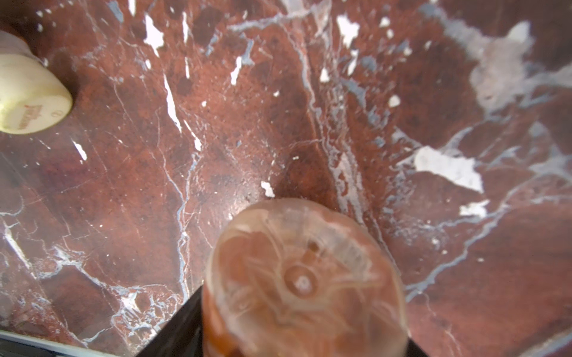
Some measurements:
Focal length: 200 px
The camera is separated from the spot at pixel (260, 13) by 7.7 centimetres.
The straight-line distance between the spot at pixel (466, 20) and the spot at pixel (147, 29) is 12.1 centimetres.
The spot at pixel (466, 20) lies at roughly 6.4 centimetres from the camera.
